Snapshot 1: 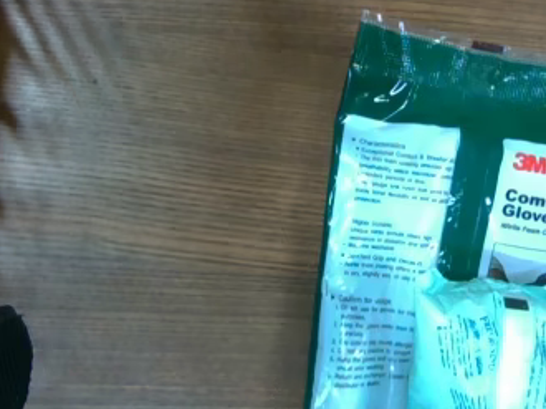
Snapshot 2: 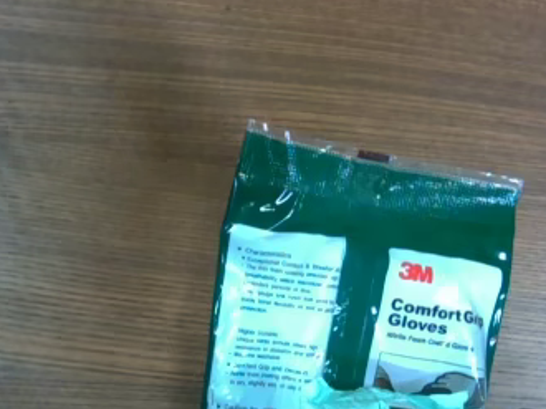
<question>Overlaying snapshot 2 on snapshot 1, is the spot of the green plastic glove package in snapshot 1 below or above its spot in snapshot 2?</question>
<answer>above</answer>
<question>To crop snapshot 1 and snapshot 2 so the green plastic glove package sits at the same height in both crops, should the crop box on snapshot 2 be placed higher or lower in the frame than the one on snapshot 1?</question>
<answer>lower</answer>
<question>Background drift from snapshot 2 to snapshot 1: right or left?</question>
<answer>right</answer>
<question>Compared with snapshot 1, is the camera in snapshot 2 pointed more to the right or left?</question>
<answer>right</answer>
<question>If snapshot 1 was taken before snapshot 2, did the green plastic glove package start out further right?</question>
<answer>yes</answer>
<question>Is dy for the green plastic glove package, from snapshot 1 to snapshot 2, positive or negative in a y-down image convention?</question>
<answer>positive</answer>
